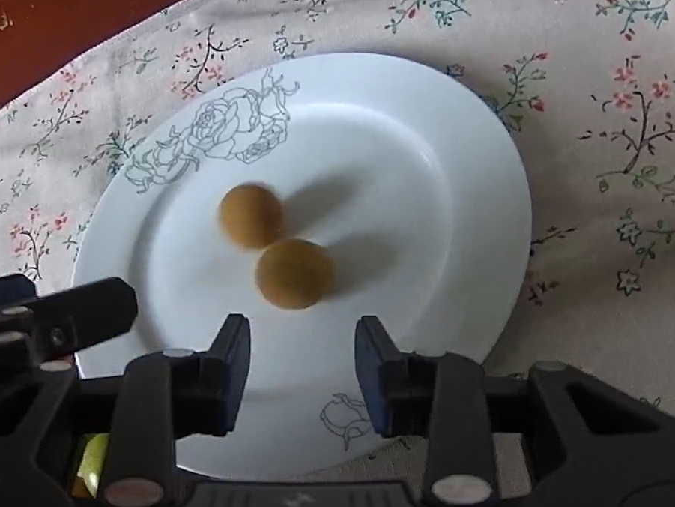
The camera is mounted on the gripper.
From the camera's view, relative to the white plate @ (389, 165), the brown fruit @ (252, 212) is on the left.
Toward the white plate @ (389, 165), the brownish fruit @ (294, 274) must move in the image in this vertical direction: up.
